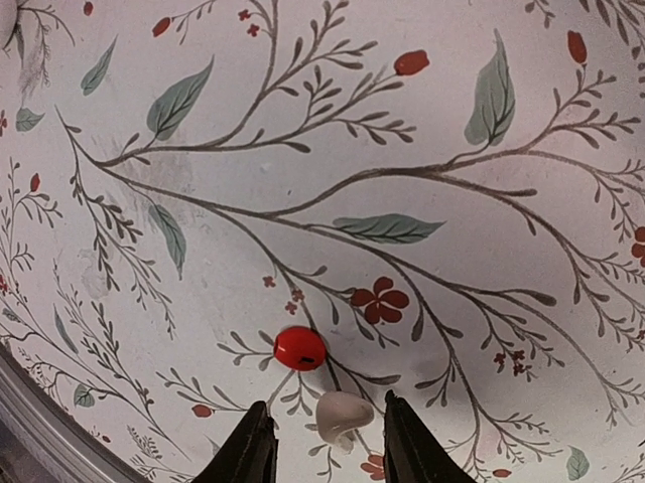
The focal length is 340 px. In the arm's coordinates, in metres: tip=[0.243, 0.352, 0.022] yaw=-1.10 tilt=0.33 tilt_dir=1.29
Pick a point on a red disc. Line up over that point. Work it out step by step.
Red disc: pixel (298, 347)
Going straight down, the gripper lands at: (338, 387)
Offset right in the picture ~ -0.012 m
Offset up in the picture ~ 0.016 m
Picture right, in the arm's axes = (cos(yaw), sin(yaw)) = (cos(-1.10), sin(-1.10)) = (0.454, -0.891)
Picture up, in the arm's axes = (-sin(yaw), cos(yaw)) = (0.891, 0.454)
Move = offset right * picture right + offset up * picture up = -0.012 * (0.454, -0.891) + 0.016 * (0.891, 0.454) = (0.009, 0.018) m
Target = tip + move = (0.243, 0.352) + (0.009, 0.018) = (0.252, 0.370) m
Distance to move = sqrt(0.009**2 + 0.018**2) = 0.02012 m
Lined up already (within 0.02 m)? 0.02012 >= 0.02, so no
